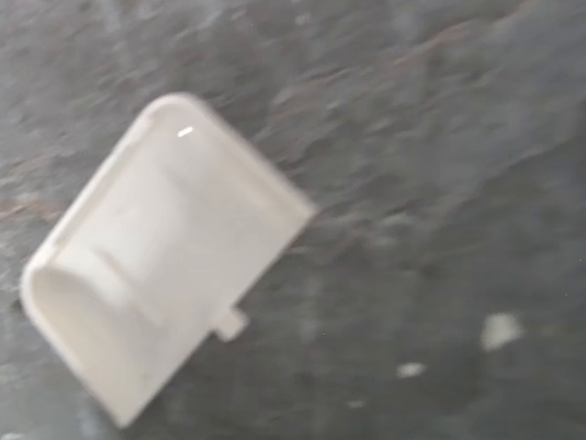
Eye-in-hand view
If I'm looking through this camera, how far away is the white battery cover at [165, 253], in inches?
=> 4.0 in
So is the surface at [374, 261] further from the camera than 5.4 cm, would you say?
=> yes
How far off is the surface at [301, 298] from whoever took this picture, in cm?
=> 10.2 cm
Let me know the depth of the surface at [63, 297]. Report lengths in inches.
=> 4.1 in
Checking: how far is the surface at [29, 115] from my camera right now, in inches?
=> 4.1 in
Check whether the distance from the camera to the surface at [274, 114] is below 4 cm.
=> no
